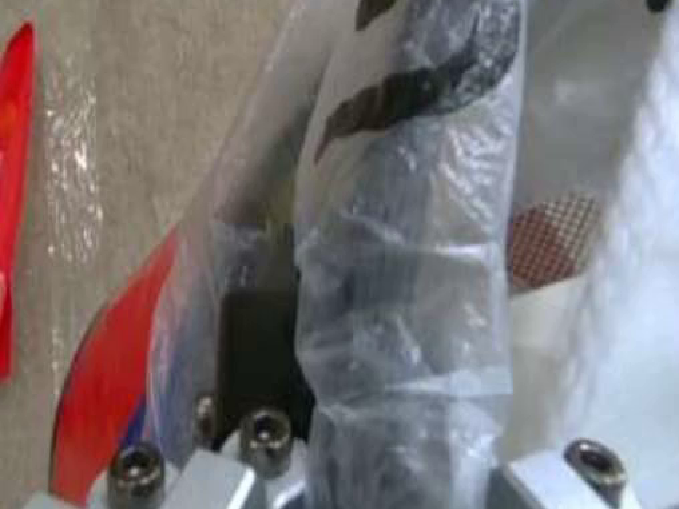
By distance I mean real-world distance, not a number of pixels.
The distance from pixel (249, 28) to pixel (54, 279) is 28.0 cm.
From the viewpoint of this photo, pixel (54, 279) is 45.8 cm away.
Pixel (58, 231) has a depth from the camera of 47.3 cm.
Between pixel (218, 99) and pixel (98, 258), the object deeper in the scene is pixel (218, 99).
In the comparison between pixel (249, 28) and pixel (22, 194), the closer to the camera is pixel (22, 194).
